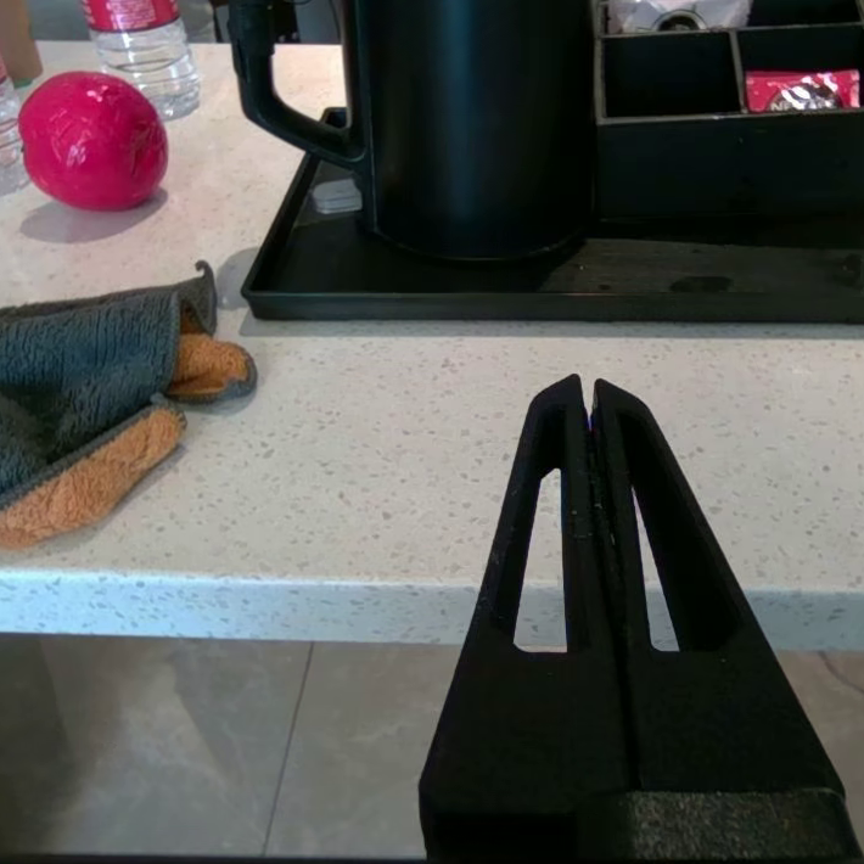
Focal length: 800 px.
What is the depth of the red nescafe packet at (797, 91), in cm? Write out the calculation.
Physical size: about 6.5 cm
Edge pixels: (746, 92), (859, 90)
Size in pixels = sqrt((859 - 746)^2 + (92 - 90)^2) = 113 px
Distance from the camera = focal length * physical size / size in pixels = 800 * 6.5 / 113 = 46.0 cm
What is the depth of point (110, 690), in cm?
120.8
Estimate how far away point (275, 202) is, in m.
0.501
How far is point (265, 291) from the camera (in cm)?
41.9
